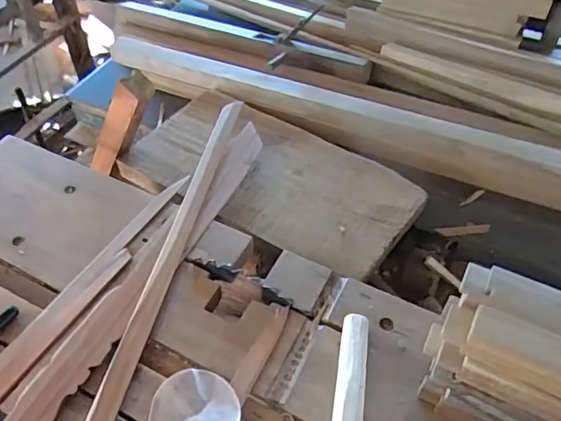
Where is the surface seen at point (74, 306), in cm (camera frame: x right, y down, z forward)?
(-25.2, 11.8, 62.0)

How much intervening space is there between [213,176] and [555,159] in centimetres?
50.1

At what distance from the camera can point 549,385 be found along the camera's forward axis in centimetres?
43.7

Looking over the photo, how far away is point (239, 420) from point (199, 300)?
158mm

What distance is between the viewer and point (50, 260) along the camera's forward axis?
679mm

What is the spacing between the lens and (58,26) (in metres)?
1.519

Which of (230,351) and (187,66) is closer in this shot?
(230,351)

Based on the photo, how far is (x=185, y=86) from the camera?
0.961m

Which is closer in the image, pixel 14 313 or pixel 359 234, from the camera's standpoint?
pixel 14 313

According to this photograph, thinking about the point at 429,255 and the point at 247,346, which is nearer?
the point at 247,346

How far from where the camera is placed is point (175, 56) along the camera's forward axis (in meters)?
0.956

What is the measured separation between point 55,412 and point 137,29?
2.721ft

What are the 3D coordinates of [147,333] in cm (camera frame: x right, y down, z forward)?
(-15.6, 14.4, 59.9)

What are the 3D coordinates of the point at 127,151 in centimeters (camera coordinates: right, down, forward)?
(-25.3, -9.6, 84.0)

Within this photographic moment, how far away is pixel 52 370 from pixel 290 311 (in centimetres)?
28.0

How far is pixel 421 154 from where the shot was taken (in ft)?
2.778

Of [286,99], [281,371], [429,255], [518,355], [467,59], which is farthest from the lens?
[467,59]

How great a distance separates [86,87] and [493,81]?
761 millimetres

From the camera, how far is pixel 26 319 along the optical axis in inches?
24.11

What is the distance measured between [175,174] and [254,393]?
0.390 meters

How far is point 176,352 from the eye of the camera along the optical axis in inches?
23.32

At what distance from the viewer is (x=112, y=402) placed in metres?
0.546

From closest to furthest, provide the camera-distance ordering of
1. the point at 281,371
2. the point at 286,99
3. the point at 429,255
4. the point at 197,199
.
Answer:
the point at 281,371
the point at 197,199
the point at 429,255
the point at 286,99
